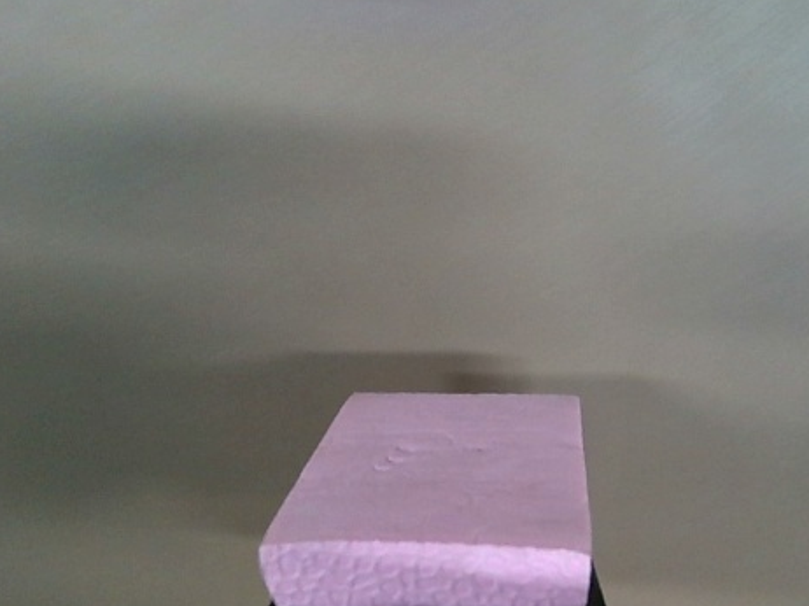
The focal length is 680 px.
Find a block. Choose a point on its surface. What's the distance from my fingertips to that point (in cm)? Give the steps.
Where the fingertips would meet: at (446, 580), depth ≈ 16.4 cm
Block: at (426, 550), depth ≈ 11.6 cm
Forward = object depth - fingertip depth = 11.6 - 16.4 = -4.8 cm
Right of the fingertips ≈ 0.0 cm
Down from the fingertips ≈ -2.3 cm
Distance = √(forward² + right² + down²) = √((-4.8)² + 0.0² + (-2.3)²) = 5.3 cm
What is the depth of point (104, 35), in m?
0.189
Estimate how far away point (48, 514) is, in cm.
23.5
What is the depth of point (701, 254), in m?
0.204
